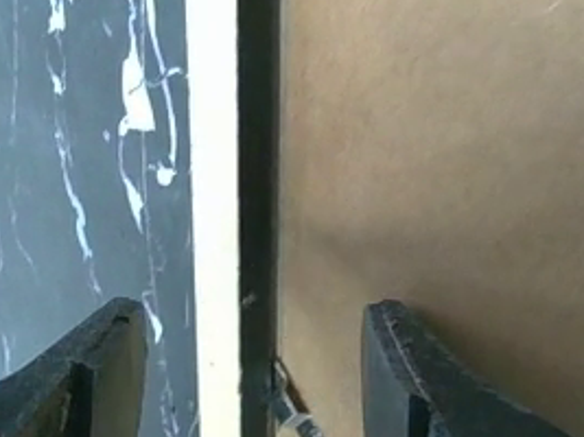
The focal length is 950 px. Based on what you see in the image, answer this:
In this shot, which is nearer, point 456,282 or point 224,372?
point 456,282

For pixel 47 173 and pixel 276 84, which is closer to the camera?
pixel 276 84

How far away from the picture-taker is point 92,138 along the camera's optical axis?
0.817 feet

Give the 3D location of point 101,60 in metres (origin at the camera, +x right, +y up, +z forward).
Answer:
(-0.047, 0.039, 0.234)

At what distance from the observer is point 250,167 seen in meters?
0.163

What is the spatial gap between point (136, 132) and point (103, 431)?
12.2 centimetres

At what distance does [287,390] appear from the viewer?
18.3cm

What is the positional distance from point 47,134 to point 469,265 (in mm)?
171

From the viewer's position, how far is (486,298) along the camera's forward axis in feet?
0.448

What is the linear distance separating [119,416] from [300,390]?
60 mm

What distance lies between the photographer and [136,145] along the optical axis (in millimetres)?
230

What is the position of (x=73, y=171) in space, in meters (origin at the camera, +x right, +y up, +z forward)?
(-0.061, 0.013, 0.266)

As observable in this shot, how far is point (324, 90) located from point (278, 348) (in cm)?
5.5

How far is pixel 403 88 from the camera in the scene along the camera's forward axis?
137mm

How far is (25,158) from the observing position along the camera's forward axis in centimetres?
29.5

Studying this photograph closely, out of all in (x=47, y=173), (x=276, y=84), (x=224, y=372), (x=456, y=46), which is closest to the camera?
(x=456, y=46)

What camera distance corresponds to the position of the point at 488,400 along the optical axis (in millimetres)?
98

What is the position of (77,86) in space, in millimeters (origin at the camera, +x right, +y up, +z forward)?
(-56, 35, 249)

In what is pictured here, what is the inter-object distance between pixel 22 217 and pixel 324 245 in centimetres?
17.5

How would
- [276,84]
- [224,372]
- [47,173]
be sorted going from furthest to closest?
[47,173] → [224,372] → [276,84]

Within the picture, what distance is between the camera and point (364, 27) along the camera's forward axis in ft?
0.455

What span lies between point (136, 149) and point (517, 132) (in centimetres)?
12.7
